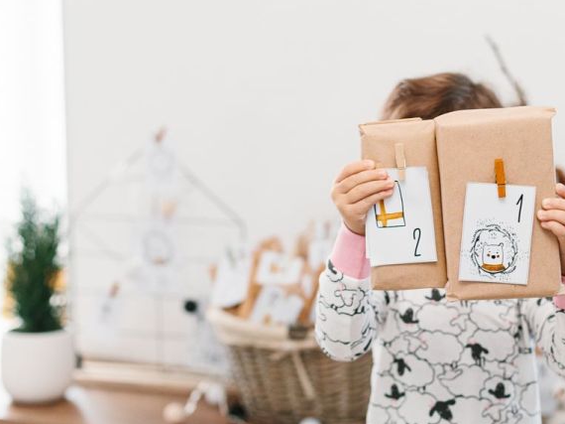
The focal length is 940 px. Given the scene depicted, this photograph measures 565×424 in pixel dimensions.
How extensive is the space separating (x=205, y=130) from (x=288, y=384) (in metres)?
0.57

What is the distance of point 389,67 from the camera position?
1649 millimetres

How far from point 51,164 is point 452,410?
171cm

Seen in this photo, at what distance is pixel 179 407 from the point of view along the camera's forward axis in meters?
1.58

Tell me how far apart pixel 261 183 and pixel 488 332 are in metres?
0.76

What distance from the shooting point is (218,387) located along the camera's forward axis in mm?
1692

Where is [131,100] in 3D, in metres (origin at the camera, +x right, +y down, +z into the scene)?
(-0.30, -0.22, 1.90)

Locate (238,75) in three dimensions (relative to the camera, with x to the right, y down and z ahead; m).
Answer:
(-0.08, -0.26, 1.79)

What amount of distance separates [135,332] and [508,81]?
89cm

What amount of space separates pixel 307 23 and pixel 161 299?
0.62 m

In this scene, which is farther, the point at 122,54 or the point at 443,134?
the point at 122,54

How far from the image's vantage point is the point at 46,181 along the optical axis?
257 centimetres

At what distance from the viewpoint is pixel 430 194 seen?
0.91m

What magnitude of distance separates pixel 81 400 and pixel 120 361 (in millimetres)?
194

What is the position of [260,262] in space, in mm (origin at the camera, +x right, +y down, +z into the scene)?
(-37, 84, 1567)

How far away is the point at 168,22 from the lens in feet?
6.07

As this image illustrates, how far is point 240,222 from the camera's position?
181 cm

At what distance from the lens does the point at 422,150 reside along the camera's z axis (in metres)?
0.91

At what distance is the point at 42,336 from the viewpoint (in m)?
1.74

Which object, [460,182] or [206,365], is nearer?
[460,182]

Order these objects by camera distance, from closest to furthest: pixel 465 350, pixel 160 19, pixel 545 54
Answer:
1. pixel 465 350
2. pixel 545 54
3. pixel 160 19

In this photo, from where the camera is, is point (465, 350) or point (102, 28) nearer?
point (465, 350)

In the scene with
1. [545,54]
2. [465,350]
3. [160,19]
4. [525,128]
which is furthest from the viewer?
[160,19]
